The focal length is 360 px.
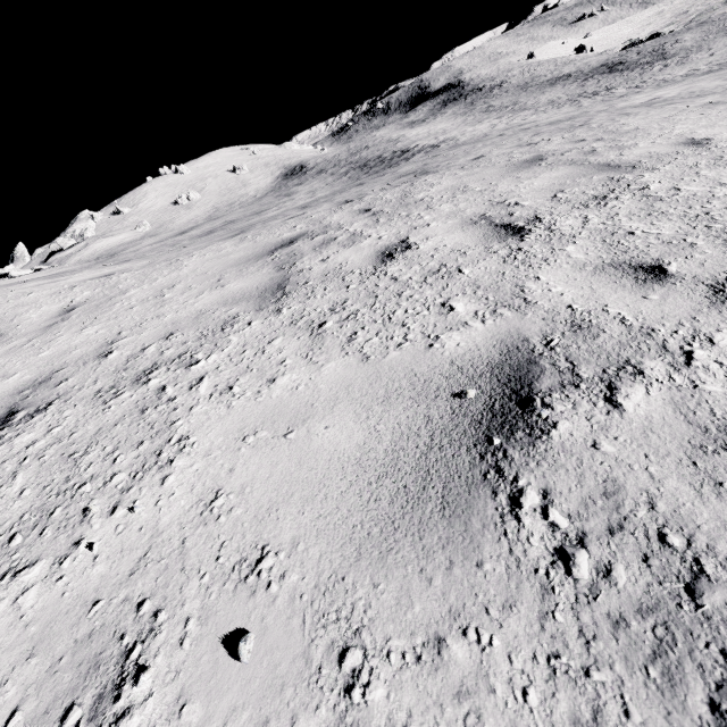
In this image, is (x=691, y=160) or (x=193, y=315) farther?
(x=691, y=160)

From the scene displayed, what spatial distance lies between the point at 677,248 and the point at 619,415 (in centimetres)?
165

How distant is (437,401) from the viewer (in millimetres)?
1603

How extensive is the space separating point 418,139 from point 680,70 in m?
35.9

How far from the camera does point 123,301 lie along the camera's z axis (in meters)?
4.28

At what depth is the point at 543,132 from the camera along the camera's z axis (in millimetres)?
9930

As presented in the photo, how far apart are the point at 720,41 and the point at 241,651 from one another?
235ft

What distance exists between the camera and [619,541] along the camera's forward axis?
981mm

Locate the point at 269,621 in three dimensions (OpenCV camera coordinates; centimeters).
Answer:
(-26, 72, 101)

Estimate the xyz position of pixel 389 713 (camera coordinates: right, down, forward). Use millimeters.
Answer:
(57, 775, 804)

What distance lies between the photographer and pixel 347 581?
106 cm

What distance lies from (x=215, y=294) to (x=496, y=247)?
8.85 feet

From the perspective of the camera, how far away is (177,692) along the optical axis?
93cm

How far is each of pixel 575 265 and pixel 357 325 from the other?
1483mm

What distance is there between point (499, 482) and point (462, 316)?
1185 millimetres

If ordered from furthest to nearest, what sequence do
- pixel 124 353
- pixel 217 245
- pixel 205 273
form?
pixel 217 245, pixel 205 273, pixel 124 353

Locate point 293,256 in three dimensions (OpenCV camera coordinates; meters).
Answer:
(-0.81, -1.25, 4.23)

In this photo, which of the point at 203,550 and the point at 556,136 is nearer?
the point at 203,550

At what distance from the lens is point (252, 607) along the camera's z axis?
1.06 meters

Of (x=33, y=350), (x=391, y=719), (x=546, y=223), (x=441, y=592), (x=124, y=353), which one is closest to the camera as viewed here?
(x=391, y=719)

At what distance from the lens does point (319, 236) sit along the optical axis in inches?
187

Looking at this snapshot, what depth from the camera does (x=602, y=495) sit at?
3.58 feet

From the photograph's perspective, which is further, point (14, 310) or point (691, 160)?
point (14, 310)
